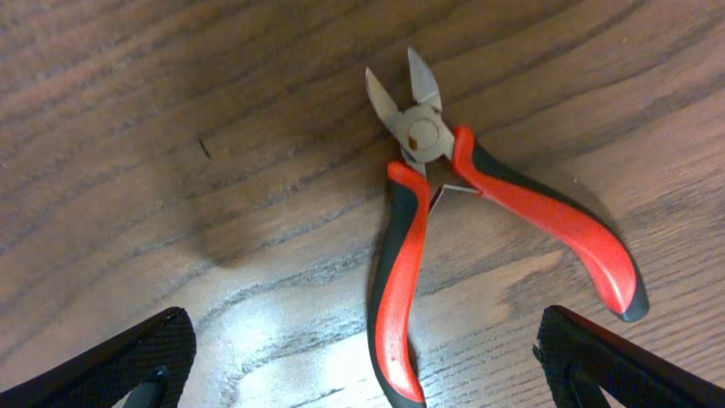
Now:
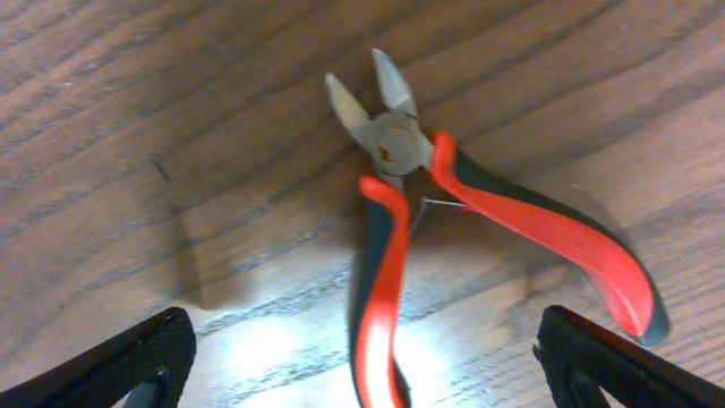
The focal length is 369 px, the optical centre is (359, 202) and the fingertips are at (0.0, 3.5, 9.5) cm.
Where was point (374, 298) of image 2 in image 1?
[394, 277]
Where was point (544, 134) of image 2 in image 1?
[551, 132]
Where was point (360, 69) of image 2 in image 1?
[392, 66]
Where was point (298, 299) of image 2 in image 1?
[322, 273]
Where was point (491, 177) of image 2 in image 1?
[503, 168]
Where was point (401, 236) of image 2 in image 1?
[422, 218]
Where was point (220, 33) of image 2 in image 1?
[267, 25]
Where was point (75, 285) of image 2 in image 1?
[116, 251]
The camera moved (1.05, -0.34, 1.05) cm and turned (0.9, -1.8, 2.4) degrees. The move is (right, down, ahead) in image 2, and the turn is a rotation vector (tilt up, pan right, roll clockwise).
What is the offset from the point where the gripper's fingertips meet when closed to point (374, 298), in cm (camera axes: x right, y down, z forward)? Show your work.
Match in image 1: (394, 277)
Lens distortion: small
Corrected for the turn = (394, 277) rotated by (-0.9, 1.8, -2.4) degrees = (409, 282)
Shift in x = 409 - 374 = 35 px
Pixels from centre = 409 - 359 = 50 px
Depth = (focal length * move right - pixels from centre * move ahead) / shift = (369 * 1.05 - 50 * 1.05) / 35 = (387.45 - 52.5) / 35 = 334.95 / 35 = 9.6 cm
Right of the camera = (x - centre x) * depth / focal length = (374 - 359) * 9.6 / 369 = 0.4 cm
Down from the camera = (y - centre y) * depth / focal length = (298 - 202) * 9.6 / 369 = 2.5 cm
Offset = (right, down, depth) - fingertips = (0.4, 2.5, 9.6) - (0.0, 3.5, 9.5) = (0.4, -1.0, 0.1) cm
Between the fingers? yes
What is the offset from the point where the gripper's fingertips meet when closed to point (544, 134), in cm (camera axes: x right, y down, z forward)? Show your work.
Match in image 1: (551, 132)
Lens distortion: small, but the shift is too small to rely on once the turn is undone
Depth by eye: about 9.5 cm
Right of the camera = (x - centre x) * depth / focal length = (544 - 359) * 9.5 / 369 = 4.8 cm
Down from the camera = (y - centre y) * depth / focal length = (134 - 202) * 9.5 / 369 = -1.8 cm
Offset = (right, down, depth) - fingertips = (4.8, -1.8, 9.5) - (0.0, 3.5, 9.5) = (4.8, -5.3, 0.0) cm
Between the fingers? no
